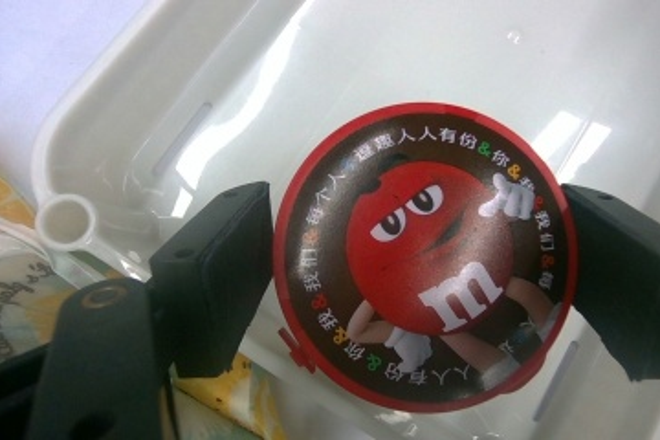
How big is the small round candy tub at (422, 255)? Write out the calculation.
Physical size ≈ 6.0 cm
Edges: (426, 103), (426, 411)
Size in pixels = 411 - 103 = 308 px
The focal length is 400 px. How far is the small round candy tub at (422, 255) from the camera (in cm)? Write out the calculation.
Depth = focal length * physical size / size in pixels = 400 * 6.0 / 308 = 7.8 cm
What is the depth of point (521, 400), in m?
0.157
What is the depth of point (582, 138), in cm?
17.1
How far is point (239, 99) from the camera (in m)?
0.158
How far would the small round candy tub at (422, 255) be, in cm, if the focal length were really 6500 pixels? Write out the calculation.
Depth = focal length * physical size / size in pixels = 6500 * 6.0 / 308 = 126.6 cm
